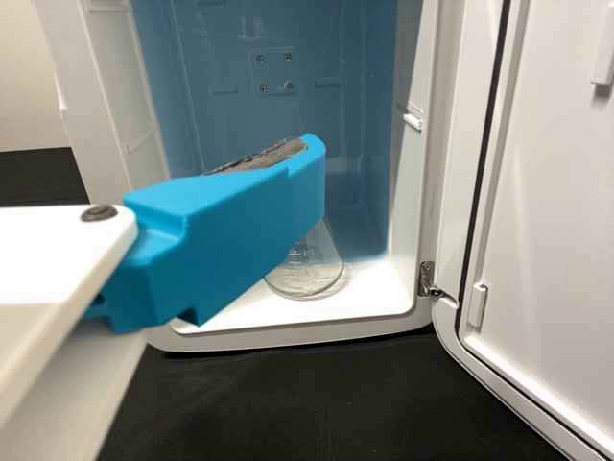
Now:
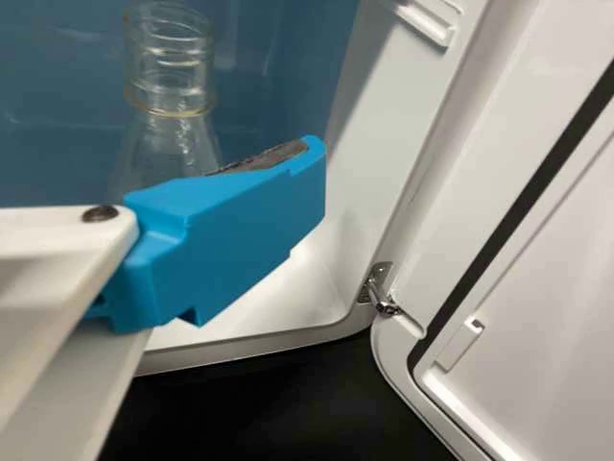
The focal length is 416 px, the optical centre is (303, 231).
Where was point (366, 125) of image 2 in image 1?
[403, 179]
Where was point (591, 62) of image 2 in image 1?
[480, 122]
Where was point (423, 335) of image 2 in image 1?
[457, 305]
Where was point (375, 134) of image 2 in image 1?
[407, 183]
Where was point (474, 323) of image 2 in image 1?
[481, 286]
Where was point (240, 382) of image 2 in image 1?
[344, 351]
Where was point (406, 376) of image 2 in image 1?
[457, 343]
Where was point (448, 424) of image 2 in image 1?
[486, 370]
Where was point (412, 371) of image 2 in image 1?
[458, 337]
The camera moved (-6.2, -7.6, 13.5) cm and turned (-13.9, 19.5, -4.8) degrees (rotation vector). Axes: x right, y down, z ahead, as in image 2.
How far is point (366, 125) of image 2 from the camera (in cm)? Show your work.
Same point in image 1: (403, 179)
Lens distortion: small
Corrected for the turn = (403, 179) rotated by (13.9, -19.5, 4.8) degrees = (269, 76)
Parallax in x = 269 - 366 = -97 px
Pixels from centre = 269 - 303 = -34 px
Depth = (focal length × move right - pixels from centre × move ahead) / parallax = (416 × (-6.2) - (-34) × 13.5) / (-97) = (-2579.2 - (-459)) / (-97) = -2120.2 / (-97) = 21.9 cm
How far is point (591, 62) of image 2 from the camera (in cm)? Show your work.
Same point in image 1: (480, 122)
Lens distortion: small
Corrected for the turn = (480, 122) rotated by (13.9, -19.5, 4.8) degrees = (349, 29)
Parallax in x = 349 - 591 = -242 px
Pixels from centre = 349 - 303 = 46 px
Depth = (focal length × move right - pixels from centre × move ahead) / parallax = (416 × (-6.2) - 46 × 13.5) / (-242) = (-2579.2 - 621) / (-242) = -3200.2 / (-242) = 13.2 cm
